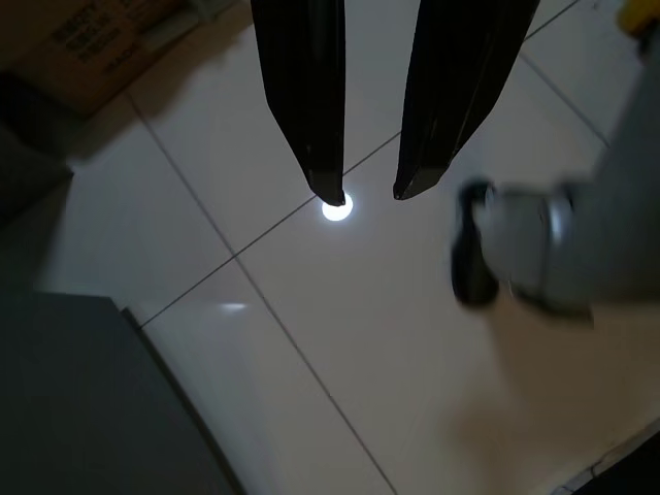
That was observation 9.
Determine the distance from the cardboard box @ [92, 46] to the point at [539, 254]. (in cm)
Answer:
64.4
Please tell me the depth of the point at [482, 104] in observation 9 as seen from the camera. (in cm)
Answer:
7.3
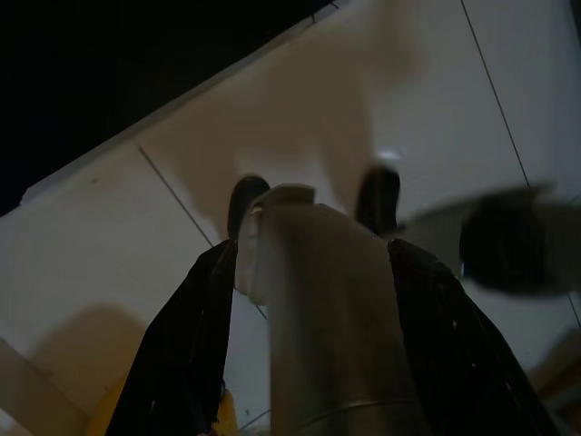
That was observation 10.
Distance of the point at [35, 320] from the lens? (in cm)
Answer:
52.8
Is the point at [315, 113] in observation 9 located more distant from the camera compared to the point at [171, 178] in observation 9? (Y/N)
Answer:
N
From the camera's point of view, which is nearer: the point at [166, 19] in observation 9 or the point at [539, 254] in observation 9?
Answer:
point at [539, 254] in observation 9
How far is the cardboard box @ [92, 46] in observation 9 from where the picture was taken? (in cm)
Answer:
58.0
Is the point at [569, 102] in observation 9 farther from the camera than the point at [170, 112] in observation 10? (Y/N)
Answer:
Y
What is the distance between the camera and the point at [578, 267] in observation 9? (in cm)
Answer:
23.2
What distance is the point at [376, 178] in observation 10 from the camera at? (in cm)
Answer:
61.2
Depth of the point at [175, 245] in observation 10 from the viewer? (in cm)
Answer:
56.4
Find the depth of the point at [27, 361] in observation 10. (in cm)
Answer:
53.0
